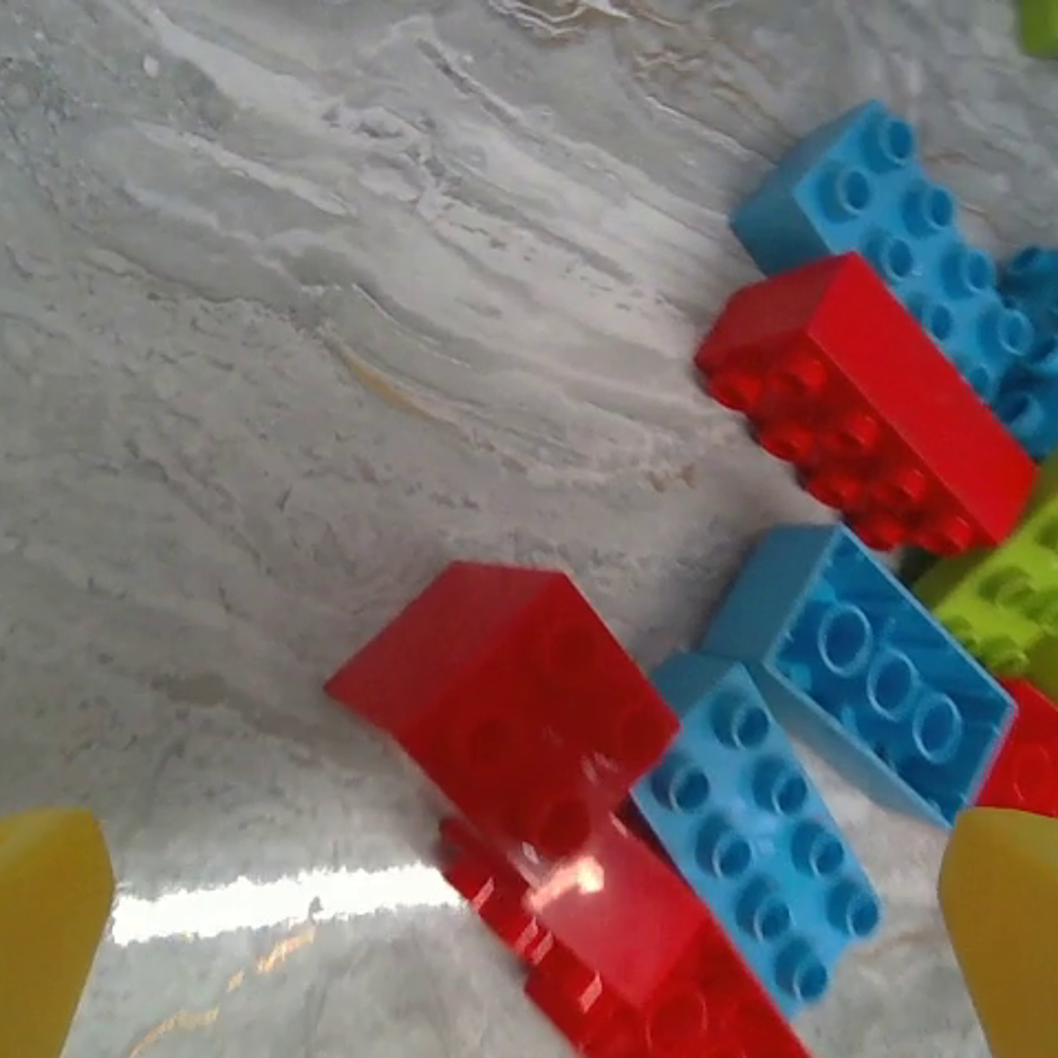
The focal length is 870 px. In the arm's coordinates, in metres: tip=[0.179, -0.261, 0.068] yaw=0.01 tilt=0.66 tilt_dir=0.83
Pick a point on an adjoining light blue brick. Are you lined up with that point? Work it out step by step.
Adjoining light blue brick: at (757, 849)
Where the gripper would land if lowered straight down: (451, 807)
Offset right in the image ~ 0.067 m
Offset up in the image ~ -0.022 m
Image right, in the arm's axes = (cos(yaw), sin(yaw)) = (cos(0.01), sin(0.01)) = (1.000, 0.010)
Image up, in the arm's axes = (-sin(yaw), cos(yaw)) = (-0.010, 1.000)
Move = offset right * image right + offset up * image up = 0.067 * (1.000, 0.010) + (-0.022) * (-0.010, 1.000) = (0.067, -0.021) m
Target = tip + move = (0.179, -0.261) + (0.067, -0.021) = (0.246, -0.282) m
Length of the move = sqrt(0.067**2 + (-0.021)**2) = 0.070 m
Lined up (within 0.02 m)? 0.070 >= 0.02, so no
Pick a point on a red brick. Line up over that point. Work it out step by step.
Red brick: at (503, 688)
Where the gripper would land if lowered straight down: (451, 807)
Offset right in the image ~ 0.007 m
Offset up in the image ~ 0.014 m
Image right, in the arm's axes = (cos(yaw), sin(yaw)) = (cos(0.01), sin(0.01)) = (1.000, 0.010)
Image up, in the arm's axes = (-sin(yaw), cos(yaw)) = (-0.010, 1.000)
Move = offset right * image right + offset up * image up = 0.007 * (1.000, 0.010) + 0.014 * (-0.010, 1.000) = (0.007, 0.014) m
Target = tip + move = (0.179, -0.261) + (0.007, 0.014) = (0.186, -0.247) m
Length of the move = sqrt(0.007**2 + 0.014**2) = 0.016 m
Lined up to begin with (within 0.02 m)? 0.016 < 0.02, so yes
